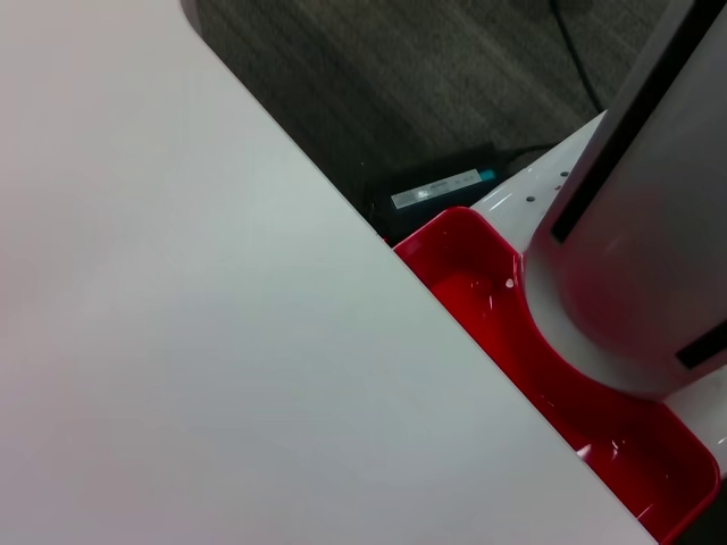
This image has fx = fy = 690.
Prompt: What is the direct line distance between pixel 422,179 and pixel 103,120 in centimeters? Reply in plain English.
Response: About 83.6cm.

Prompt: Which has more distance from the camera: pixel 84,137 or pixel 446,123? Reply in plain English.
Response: The more distant is pixel 446,123.

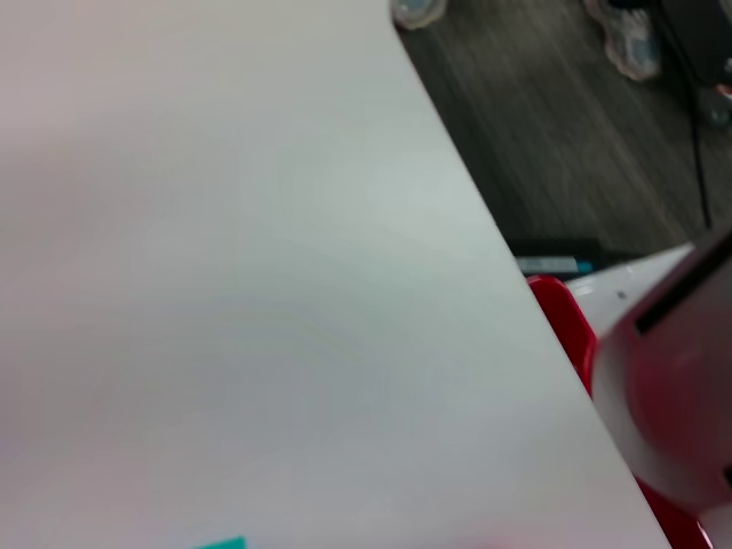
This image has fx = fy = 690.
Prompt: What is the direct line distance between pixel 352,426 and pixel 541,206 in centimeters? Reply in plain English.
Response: About 106.6cm.

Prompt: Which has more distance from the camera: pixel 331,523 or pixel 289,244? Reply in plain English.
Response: The more distant is pixel 289,244.

